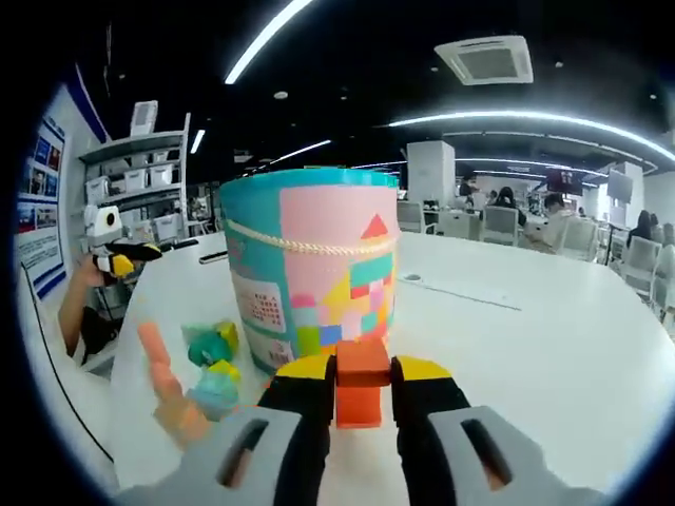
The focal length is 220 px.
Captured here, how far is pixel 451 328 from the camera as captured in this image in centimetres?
29.4

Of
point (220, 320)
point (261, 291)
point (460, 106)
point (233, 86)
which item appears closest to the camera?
point (261, 291)

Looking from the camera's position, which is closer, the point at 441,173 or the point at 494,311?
the point at 494,311

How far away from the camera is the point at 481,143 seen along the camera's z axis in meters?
4.682

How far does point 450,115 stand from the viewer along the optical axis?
3.120 m

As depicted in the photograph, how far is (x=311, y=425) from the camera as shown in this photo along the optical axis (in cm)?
5.4

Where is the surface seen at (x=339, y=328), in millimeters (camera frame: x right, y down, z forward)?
(-15, 62, 187)

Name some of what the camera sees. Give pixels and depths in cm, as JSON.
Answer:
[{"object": "orange block", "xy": [363, 382], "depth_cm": 11.0}]

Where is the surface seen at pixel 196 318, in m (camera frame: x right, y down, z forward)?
(-0.284, 0.110, 0.310)

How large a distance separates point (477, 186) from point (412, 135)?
2.381 m

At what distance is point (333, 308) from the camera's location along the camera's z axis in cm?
18.1

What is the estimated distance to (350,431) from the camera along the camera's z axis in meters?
0.146

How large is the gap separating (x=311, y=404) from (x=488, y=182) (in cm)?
672.7

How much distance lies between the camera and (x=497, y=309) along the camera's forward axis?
1.076ft

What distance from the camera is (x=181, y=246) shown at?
3.285 feet

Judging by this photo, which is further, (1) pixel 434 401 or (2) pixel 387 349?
(2) pixel 387 349

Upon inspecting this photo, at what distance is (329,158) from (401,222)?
3535mm

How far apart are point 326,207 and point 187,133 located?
8.041 feet
